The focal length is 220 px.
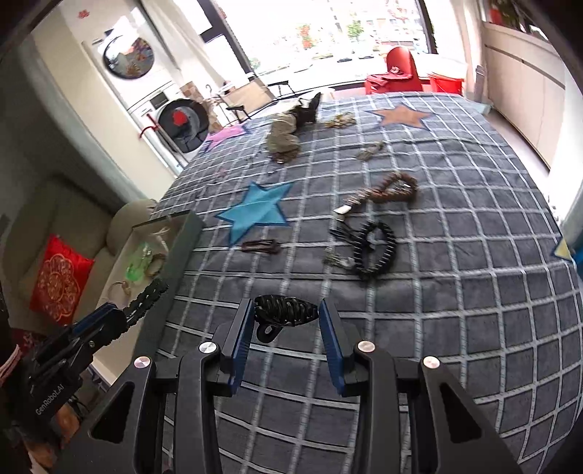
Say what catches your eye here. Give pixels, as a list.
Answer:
- red cushion [58,278]

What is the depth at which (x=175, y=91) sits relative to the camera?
1.43 meters

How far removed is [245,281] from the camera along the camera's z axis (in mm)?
249

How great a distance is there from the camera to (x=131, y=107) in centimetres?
109.7

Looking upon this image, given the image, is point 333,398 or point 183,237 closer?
point 333,398

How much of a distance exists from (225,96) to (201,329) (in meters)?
1.80

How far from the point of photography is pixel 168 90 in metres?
1.36

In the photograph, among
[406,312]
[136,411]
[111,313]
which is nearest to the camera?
[136,411]

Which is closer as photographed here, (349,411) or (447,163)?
(349,411)

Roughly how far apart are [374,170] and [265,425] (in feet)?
1.05

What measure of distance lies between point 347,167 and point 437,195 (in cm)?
13.4

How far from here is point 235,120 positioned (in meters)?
1.93

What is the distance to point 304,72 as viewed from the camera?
163.0cm

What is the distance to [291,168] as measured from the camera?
347 mm

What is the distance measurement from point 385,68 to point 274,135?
193.0cm

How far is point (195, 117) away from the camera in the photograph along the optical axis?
1578 mm

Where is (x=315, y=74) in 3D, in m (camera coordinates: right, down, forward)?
(0.281, -1.648, 1.635)

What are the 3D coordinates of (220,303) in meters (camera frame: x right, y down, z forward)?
(-0.074, 0.062, 0.245)
